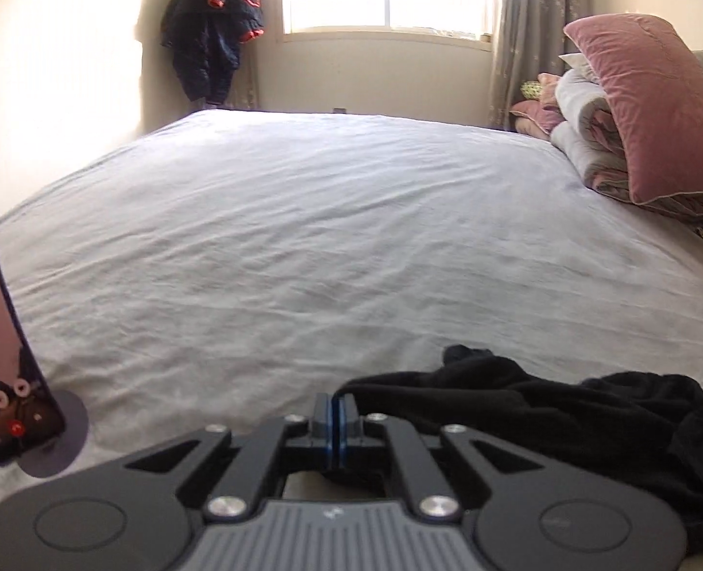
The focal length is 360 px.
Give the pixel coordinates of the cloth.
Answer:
(555,410)

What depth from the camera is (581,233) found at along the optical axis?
20.63 inches

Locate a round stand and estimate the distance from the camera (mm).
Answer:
(76, 429), 209 mm

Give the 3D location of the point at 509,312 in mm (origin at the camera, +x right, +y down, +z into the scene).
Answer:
(163, 26, 347)

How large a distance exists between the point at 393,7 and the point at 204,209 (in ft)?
7.706

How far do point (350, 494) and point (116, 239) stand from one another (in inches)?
19.30

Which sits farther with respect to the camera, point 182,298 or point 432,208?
point 432,208

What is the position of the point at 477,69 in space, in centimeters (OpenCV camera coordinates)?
(83.4, -142.8, 196.3)

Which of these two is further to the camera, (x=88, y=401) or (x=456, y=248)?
(x=456, y=248)

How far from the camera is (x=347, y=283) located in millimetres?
377

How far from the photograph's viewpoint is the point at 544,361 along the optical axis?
29.1cm

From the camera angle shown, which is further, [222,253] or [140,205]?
[140,205]

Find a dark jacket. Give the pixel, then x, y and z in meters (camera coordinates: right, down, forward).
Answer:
[214,27], at (-0.814, -1.628, 1.710)

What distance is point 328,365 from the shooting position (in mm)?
281

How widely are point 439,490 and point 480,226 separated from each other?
19.64 inches

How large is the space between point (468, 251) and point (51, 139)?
1850 mm

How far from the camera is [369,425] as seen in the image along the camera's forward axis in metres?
0.104

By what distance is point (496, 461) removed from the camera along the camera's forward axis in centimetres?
7.8

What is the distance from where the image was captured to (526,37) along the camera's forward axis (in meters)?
1.662

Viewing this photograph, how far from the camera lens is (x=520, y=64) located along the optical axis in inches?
69.35
